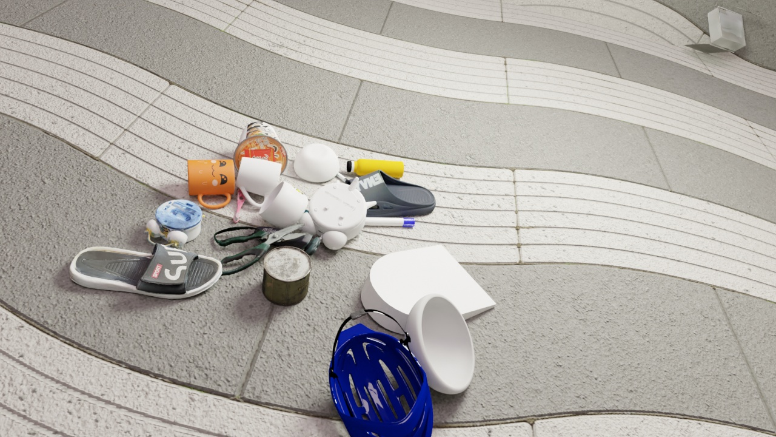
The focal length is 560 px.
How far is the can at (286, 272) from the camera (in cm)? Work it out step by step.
Edge pixels: (286, 246), (286, 306)
Real size ~ 11.5 cm
Size in the image = 306 - 246 = 60 px
Distance = focal length * real size / size in the image = 560 * 11.5 / 60 = 107.3 cm
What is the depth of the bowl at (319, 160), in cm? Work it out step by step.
Edge pixels: (293, 165), (339, 165)
Real size ~ 11.5 cm
Size in the image = 339 - 293 = 46 px
Distance = focal length * real size / size in the image = 560 * 11.5 / 46 = 140.0 cm
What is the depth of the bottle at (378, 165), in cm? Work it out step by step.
Edge pixels: (346, 166), (404, 170)
Real size ~ 14.8 cm
Size in the image = sqrt((404 - 346)**2 + (170 - 166)**2) = 58 px
Distance = focal length * real size / size in the image = 560 * 14.8 / 58 = 142.9 cm
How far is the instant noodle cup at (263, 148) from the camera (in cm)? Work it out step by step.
Edge pixels: (233, 157), (287, 157)
Real size ~ 13.0 cm
Size in the image = 287 - 233 = 54 px
Distance = focal length * real size / size in the image = 560 * 13.0 / 54 = 134.8 cm
